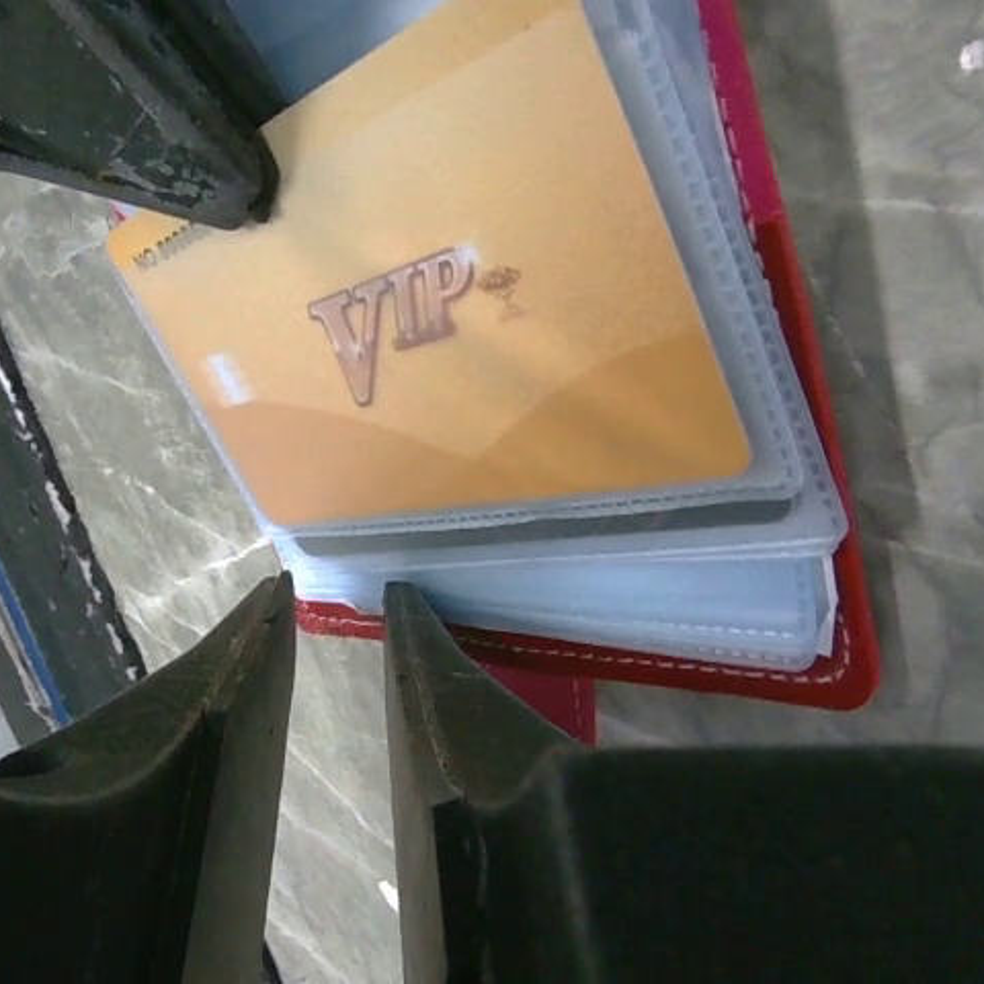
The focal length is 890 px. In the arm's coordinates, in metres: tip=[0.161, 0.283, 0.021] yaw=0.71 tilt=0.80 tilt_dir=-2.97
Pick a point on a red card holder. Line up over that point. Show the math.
Red card holder: at (550, 667)
Going straight down, the gripper lands at: (349, 591)
Error right in the image ≈ 0.037 m
Error up in the image ≈ 0.002 m
Image right, in the arm's axes = (cos(yaw), sin(yaw)) = (cos(0.71), sin(0.71)) = (0.758, 0.652)
Image up, in the arm's axes = (-sin(yaw), cos(yaw)) = (-0.652, 0.758)
Move = error right × image right + error up × image up = 0.037 × (0.758, 0.652) + 0.002 × (-0.652, 0.758) = (0.027, 0.026) m
Target = tip + move = (0.161, 0.283) + (0.027, 0.026) = (0.188, 0.309) m
Length of the move = √(0.027² + 0.026²) = 0.037 m
Lined up already (within 0.02 m)? 0.037 ≥ 0.02, so no
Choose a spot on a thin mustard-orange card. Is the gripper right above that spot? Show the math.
Thin mustard-orange card: at (435, 339)
Going straight down, the gripper lands at: (349, 591)
Error right in the image ≈ 0.023 m
Error up in the image ≈ 0.051 m
Image right, in the arm's axes = (cos(yaw), sin(yaw)) = (cos(0.71), sin(0.71)) = (0.758, 0.652)
Image up, in the arm's axes = (-sin(yaw), cos(yaw)) = (-0.652, 0.758)
Move = error right × image right + error up × image up = 0.023 × (0.758, 0.652) + 0.051 × (-0.652, 0.758) = (-0.016, 0.054) m
Target = tip + move = (0.161, 0.283) + (-0.016, 0.054) = (0.145, 0.337) m
Length of the move = √((-0.016)² + 0.054²) = 0.056 m
Lined up (within 0.02 m)? 0.056 ≥ 0.02, so no
